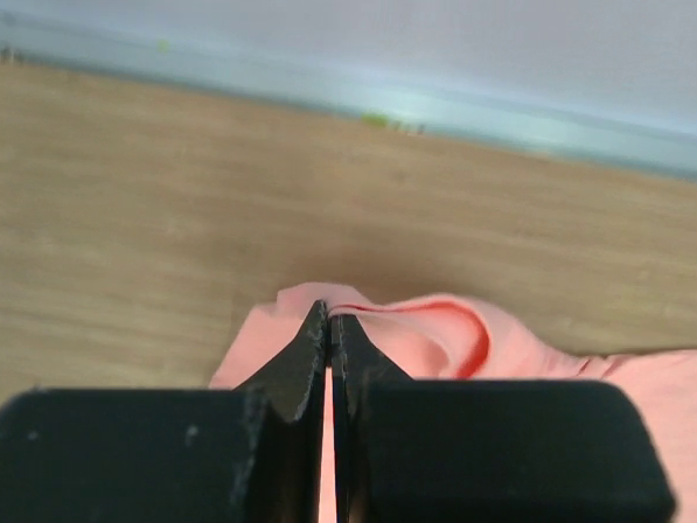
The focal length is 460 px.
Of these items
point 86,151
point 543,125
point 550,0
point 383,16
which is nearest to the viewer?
point 550,0

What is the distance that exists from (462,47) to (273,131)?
12.1 centimetres

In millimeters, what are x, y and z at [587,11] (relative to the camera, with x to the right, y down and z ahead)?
(119, -124, 225)

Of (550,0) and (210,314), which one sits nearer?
(550,0)

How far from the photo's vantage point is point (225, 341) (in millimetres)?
266

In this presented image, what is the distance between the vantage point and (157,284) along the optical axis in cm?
26.6

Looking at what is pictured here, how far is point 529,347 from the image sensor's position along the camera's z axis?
0.27 m

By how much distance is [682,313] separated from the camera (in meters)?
0.28

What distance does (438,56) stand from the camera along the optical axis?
0.900ft

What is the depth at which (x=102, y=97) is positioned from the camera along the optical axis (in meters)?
0.28

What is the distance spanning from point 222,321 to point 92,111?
0.15 meters

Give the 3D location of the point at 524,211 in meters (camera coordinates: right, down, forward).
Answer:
(0.110, -0.031, 0.286)

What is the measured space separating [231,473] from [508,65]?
0.962ft

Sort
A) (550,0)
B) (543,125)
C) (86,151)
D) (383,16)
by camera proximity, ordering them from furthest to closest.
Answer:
1. (543,125)
2. (86,151)
3. (383,16)
4. (550,0)

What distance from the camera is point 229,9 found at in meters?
0.26

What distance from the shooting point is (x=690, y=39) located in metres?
0.23

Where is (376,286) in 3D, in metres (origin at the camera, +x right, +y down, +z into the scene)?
(0.017, 0.015, 0.275)

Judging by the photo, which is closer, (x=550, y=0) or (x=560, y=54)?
(x=550, y=0)

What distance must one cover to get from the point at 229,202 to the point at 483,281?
16.1cm

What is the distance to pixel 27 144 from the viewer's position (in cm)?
27.1

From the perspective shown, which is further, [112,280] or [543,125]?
[543,125]

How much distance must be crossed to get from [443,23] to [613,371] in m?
0.23

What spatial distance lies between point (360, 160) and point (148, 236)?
13.5 cm
